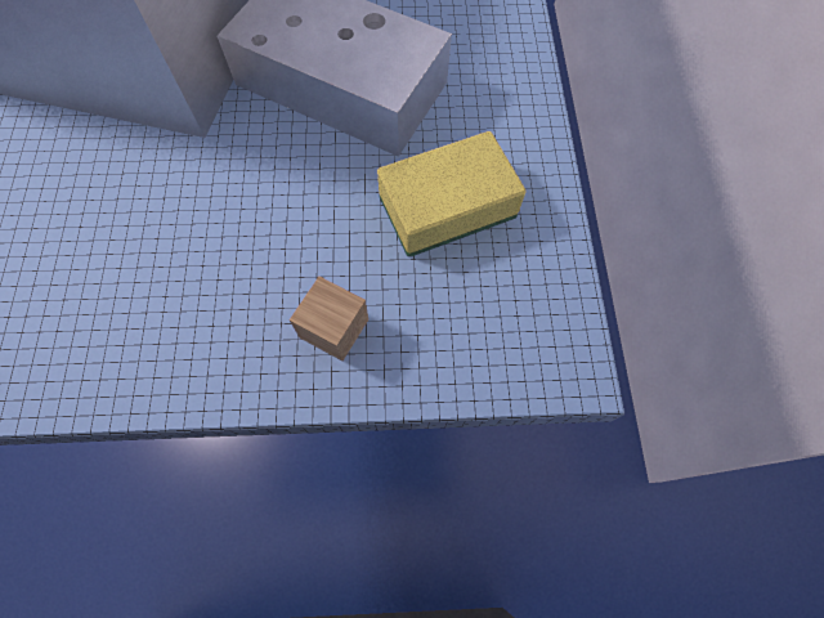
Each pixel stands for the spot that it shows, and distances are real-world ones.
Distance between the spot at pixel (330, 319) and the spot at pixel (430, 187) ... 13 cm
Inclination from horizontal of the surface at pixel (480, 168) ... 0°
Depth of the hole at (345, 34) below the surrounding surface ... 1 cm
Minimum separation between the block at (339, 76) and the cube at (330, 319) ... 14 cm
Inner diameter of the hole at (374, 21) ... 2 cm
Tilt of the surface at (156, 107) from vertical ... 0°
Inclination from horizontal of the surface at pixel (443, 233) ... 90°
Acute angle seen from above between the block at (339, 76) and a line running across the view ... 28°
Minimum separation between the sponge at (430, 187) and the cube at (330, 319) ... 6 cm
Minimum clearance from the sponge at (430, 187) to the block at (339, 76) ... 3 cm
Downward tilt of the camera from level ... 68°
